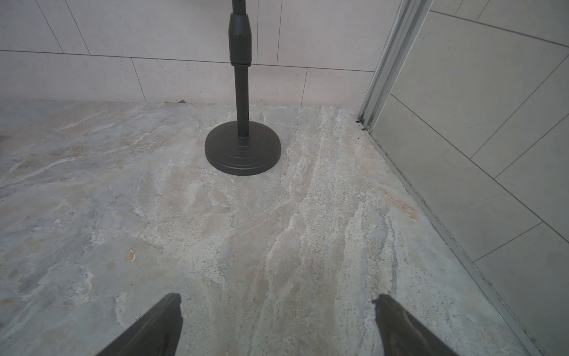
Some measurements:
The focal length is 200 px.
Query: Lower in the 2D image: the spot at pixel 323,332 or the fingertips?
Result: the spot at pixel 323,332
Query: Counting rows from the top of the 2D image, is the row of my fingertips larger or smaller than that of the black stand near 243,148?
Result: larger
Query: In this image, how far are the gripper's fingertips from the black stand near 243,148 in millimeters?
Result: 230mm
